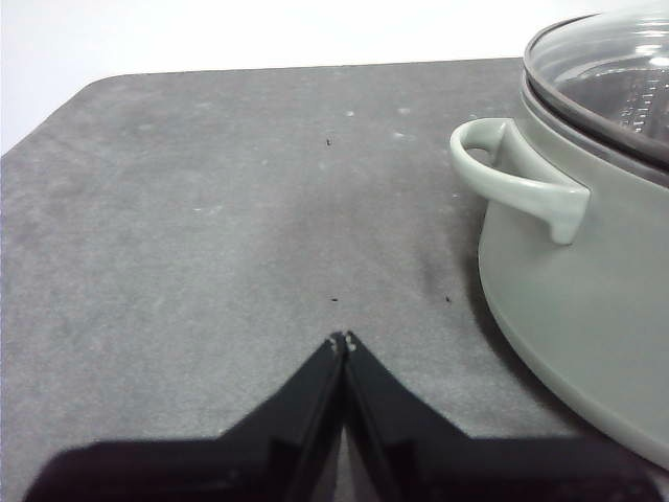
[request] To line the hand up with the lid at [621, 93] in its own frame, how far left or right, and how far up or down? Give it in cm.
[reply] 16.9 cm to the right, 6.0 cm up
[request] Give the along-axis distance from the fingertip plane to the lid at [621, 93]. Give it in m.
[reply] approximately 0.190 m
